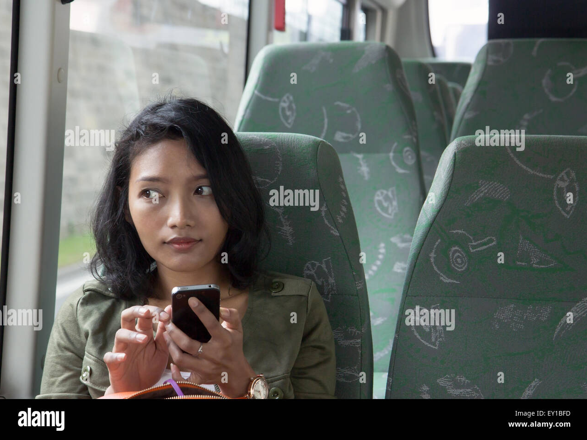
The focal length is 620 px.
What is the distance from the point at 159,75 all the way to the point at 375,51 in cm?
67

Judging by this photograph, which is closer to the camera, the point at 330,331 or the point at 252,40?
the point at 330,331

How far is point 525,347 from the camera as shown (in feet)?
3.51

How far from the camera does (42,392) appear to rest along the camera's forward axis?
1.05 metres

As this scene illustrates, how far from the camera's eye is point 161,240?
104 cm

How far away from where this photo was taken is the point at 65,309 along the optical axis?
109 centimetres

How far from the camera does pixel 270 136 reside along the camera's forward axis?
1.20 meters

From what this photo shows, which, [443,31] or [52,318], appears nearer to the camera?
[52,318]

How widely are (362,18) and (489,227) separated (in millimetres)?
3935

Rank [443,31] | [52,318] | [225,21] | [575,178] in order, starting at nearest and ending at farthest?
1. [575,178]
2. [52,318]
3. [225,21]
4. [443,31]

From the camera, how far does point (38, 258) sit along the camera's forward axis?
140cm

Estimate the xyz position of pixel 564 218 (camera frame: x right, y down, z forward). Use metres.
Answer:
(0.45, 0.00, 1.03)

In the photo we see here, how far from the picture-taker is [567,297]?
1.05 meters

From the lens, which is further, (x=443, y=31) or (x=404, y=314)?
(x=443, y=31)

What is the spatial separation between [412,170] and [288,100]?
1.24 ft

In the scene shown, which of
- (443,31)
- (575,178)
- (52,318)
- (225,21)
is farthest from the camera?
(443,31)

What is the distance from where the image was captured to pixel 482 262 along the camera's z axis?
41.7 inches

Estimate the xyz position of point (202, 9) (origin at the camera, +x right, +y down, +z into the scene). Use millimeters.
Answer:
(-309, -717, 2114)

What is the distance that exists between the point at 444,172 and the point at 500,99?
3.36 feet

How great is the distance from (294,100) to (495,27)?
104cm

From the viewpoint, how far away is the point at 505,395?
107cm

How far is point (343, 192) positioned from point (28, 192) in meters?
0.71
